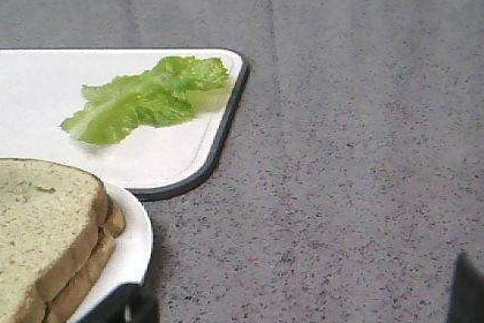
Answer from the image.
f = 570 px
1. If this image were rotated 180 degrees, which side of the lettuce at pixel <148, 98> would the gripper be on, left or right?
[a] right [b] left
[b] left
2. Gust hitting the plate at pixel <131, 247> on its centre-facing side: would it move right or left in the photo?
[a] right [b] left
[b] left
